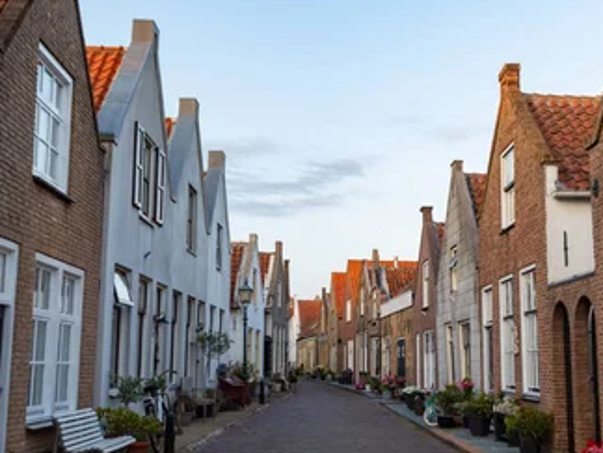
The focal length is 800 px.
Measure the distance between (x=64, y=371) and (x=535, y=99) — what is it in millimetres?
10311

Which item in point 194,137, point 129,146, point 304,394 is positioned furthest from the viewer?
point 304,394

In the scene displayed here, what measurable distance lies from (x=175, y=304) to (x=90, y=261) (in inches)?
289

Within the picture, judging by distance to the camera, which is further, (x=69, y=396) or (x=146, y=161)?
(x=146, y=161)

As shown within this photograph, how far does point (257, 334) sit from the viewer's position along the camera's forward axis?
3884cm

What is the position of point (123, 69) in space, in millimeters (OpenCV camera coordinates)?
(-3354, -2965, 15733)

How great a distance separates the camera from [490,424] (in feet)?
55.1

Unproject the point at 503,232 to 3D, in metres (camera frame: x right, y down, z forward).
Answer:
(4.24, 0.12, 16.60)

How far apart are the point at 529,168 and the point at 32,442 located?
30.9 ft

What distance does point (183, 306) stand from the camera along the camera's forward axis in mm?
20665

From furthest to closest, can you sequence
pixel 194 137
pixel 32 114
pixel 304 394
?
pixel 304 394 → pixel 194 137 → pixel 32 114

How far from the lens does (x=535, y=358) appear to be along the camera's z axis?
14.7 metres

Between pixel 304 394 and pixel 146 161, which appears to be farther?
pixel 304 394

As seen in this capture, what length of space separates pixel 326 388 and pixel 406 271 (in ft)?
27.8

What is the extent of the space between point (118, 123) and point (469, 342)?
10.4 m

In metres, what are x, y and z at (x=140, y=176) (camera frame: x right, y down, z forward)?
(-3.05, -0.95, 15.72)

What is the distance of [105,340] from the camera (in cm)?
1347

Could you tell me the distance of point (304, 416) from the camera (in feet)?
76.4

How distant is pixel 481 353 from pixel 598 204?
26.5 feet

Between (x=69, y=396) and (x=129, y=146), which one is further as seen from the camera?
(x=129, y=146)

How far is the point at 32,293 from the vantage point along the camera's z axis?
1057cm

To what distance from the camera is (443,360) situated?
22.9 meters

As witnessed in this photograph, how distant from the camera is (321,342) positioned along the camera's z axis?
72.2 meters
